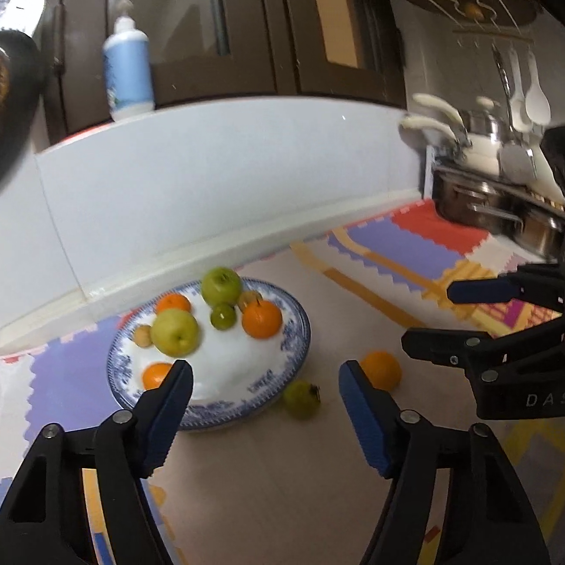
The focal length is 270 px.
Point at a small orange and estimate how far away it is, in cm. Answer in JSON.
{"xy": [262, 318], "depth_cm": 25.7}
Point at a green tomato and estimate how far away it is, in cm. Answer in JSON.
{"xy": [224, 316], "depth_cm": 28.0}
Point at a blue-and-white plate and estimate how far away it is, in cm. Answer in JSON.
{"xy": [240, 371], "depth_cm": 23.8}
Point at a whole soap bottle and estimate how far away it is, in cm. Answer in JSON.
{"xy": [122, 94], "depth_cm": 21.6}
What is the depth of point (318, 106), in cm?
33.4
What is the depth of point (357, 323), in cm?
27.4
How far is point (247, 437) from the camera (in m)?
0.184
